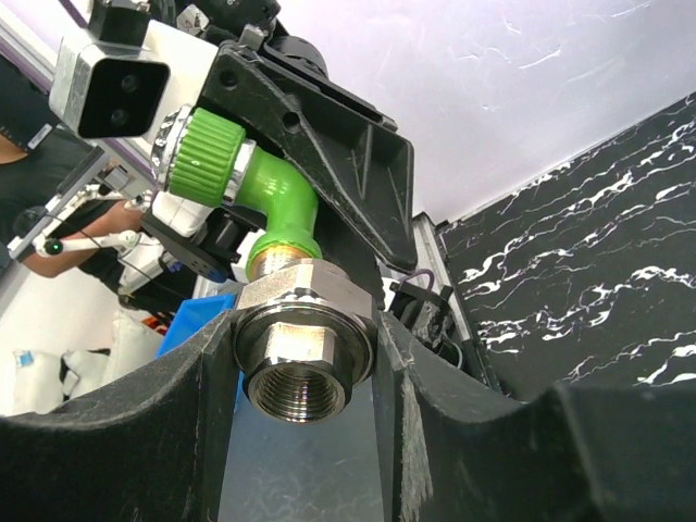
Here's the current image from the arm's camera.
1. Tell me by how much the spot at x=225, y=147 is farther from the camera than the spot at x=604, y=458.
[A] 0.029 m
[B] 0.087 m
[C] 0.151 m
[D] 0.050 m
[C] 0.151 m
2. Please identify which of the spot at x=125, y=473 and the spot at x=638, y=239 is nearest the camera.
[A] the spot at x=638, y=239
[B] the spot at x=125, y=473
[B] the spot at x=125, y=473
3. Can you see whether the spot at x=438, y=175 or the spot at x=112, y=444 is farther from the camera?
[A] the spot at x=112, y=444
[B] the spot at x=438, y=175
[B] the spot at x=438, y=175
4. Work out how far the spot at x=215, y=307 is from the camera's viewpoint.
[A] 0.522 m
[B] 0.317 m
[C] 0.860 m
[C] 0.860 m
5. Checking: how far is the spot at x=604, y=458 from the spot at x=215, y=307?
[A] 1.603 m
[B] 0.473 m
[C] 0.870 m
[C] 0.870 m
